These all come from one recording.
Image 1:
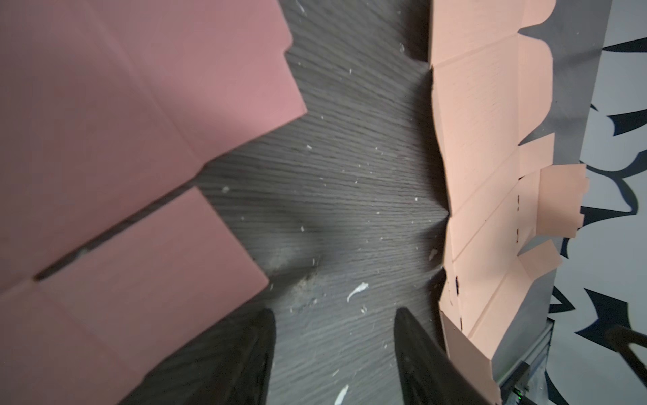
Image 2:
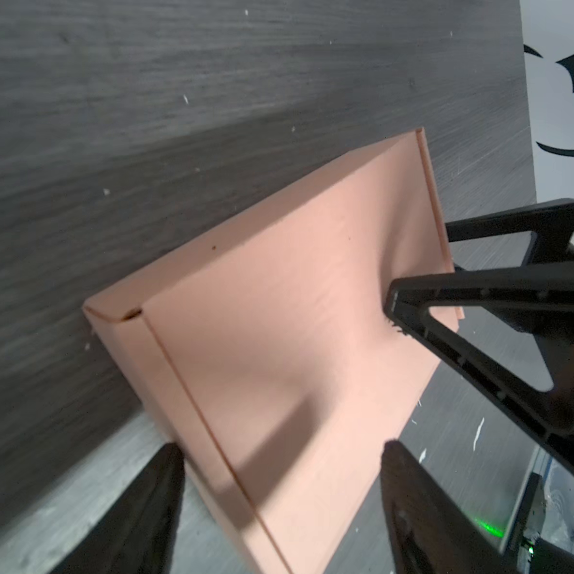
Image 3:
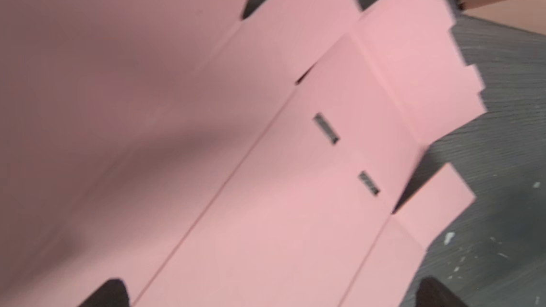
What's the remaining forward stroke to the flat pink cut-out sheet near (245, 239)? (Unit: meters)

0.05

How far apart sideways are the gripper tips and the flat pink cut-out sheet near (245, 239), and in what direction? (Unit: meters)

left: 0.01

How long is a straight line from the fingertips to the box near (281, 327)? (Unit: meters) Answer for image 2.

0.04

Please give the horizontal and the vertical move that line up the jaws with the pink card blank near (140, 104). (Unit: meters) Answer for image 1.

left: 0.05 / up: 0.08

